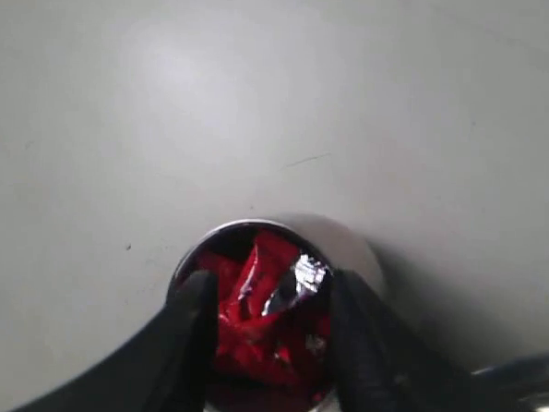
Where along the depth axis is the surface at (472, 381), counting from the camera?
72 mm
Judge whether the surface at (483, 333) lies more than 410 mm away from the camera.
no
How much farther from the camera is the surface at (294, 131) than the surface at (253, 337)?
83 mm
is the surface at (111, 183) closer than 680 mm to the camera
yes
